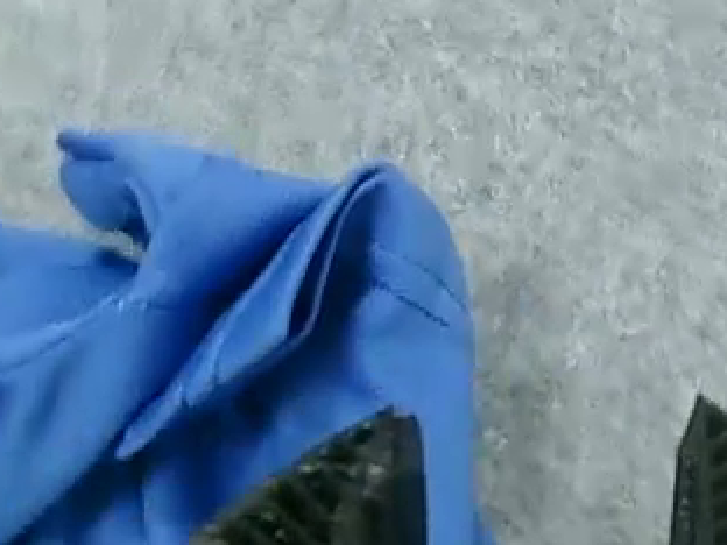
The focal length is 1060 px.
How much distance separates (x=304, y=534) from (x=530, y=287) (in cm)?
14.0

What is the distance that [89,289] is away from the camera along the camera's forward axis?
21.7 centimetres

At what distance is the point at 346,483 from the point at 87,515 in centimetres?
9.9

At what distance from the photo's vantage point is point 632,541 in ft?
0.751

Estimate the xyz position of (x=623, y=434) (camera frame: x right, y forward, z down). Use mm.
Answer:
(59, 235, 37)

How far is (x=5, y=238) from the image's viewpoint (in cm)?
21.8

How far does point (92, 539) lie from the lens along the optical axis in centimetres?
20.3

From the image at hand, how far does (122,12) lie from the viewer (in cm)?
24.8

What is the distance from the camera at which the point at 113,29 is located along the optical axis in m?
0.247

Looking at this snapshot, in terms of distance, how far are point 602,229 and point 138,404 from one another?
11.6cm

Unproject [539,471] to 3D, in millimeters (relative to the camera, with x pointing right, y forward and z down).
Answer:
(39, 231, 44)

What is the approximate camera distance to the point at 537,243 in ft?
0.806

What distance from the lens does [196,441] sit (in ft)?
0.657

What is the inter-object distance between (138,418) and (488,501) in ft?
0.253

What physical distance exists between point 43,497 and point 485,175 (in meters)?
0.119

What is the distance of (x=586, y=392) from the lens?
23.7 centimetres

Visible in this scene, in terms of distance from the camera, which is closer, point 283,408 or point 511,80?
point 283,408

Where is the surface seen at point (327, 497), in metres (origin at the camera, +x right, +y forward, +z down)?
(-0.004, 0.120, 0.025)

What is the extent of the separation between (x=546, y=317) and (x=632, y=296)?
0.073ft
